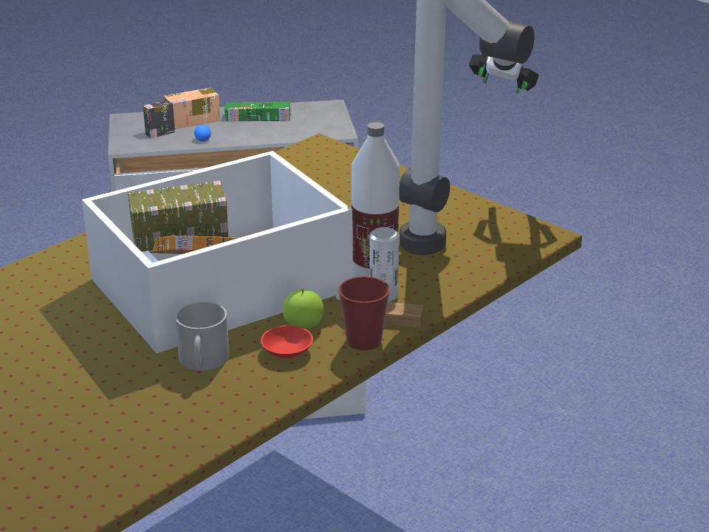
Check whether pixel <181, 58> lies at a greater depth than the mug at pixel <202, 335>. Yes.
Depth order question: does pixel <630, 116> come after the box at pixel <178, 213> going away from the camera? Yes.
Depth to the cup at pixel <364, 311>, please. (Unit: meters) 2.13 m.
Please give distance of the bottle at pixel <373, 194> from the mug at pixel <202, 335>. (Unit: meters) 0.42 m.
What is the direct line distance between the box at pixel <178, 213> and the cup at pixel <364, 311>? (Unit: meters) 0.39 m.
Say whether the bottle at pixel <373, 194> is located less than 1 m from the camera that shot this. No.
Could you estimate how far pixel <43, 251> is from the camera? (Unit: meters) 2.50 m.
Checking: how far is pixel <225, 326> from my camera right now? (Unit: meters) 2.13 m.
